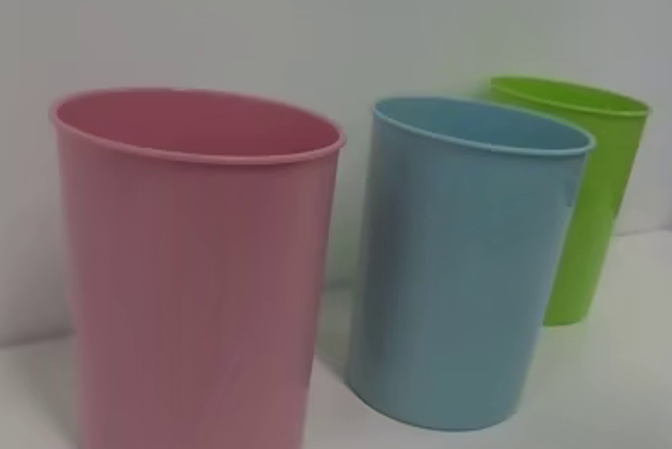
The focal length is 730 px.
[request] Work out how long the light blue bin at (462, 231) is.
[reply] 267 mm.
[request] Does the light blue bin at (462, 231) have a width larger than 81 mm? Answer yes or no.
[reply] Yes.
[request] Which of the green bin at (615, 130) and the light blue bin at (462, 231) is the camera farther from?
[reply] The green bin.
